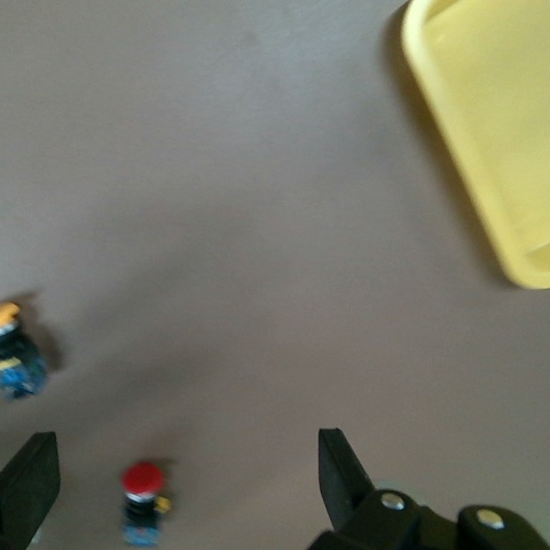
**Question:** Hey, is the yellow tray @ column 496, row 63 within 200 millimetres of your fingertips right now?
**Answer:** no

